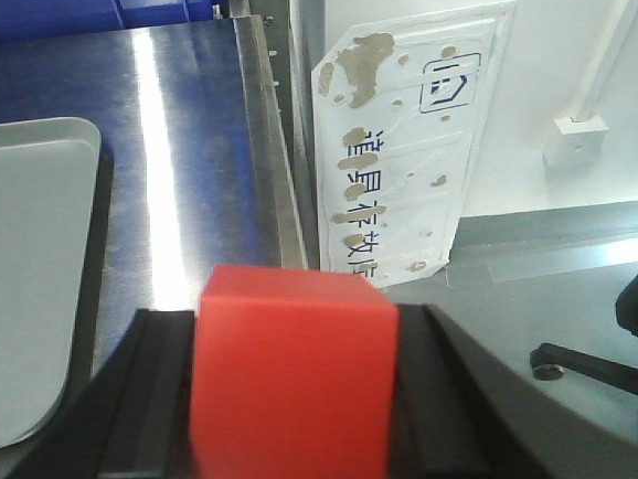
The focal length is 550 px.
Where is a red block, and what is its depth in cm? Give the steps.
Pixel: (296, 346)
Opposite edges: (194, 370), (392, 383)
Size in the image = √((392 − 194)² + (383 − 370)²) = 198 px
Actual size ≈ 3.3 cm
Depth = focal length × actual size / size in the image = 550 × 3.3 / 198 = 9.2 cm
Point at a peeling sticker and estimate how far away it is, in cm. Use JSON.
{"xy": [362, 60], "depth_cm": 81.3}
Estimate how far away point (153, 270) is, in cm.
33.0
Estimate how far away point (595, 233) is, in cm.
125.9
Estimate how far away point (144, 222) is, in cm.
35.8
